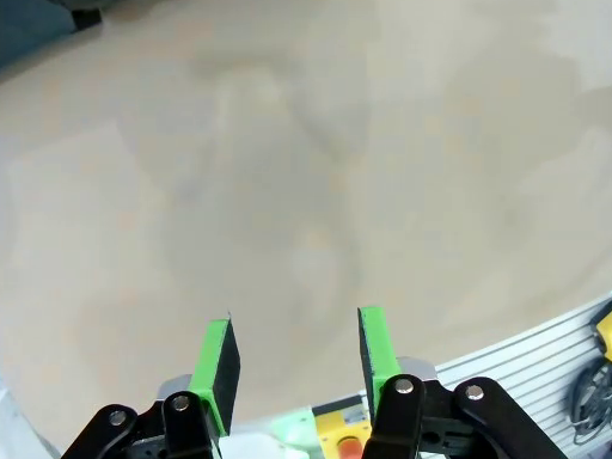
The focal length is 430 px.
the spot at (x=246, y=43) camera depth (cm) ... 32
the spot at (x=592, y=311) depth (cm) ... 61
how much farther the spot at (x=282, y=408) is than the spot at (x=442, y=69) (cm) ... 8
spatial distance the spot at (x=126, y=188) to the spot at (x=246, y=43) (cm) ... 16
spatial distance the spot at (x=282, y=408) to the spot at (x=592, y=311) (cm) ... 54
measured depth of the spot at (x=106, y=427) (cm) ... 9
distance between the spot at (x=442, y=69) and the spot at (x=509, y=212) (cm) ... 15
